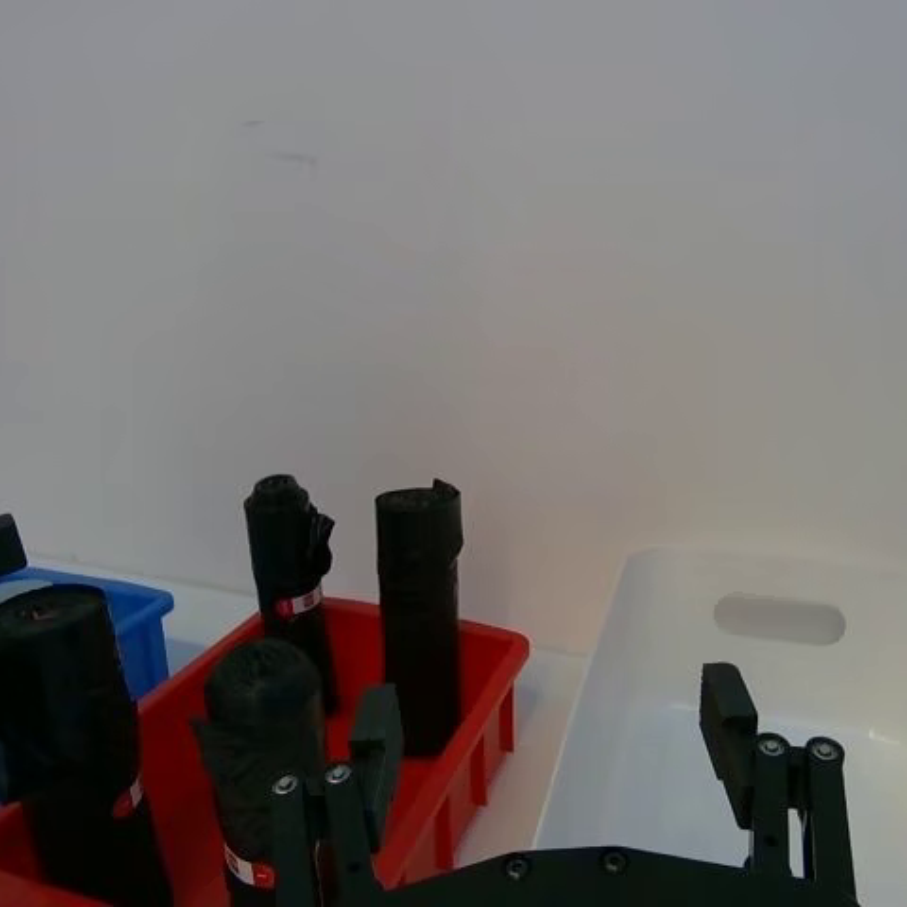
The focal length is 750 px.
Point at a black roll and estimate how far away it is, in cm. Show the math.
Position in the image: (420, 539)
Opposite edges: (382, 620), (456, 616)
Apparent size = sqrt((456 - 382)^2 + (620 - 616)^2) = 74 px
True size ≈ 4.2 cm
Distance from the camera = focal length * true size / apparent size = 750 * 4.2 / 74 = 42.6 cm
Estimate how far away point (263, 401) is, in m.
0.582
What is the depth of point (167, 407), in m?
0.614
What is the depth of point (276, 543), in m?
0.435
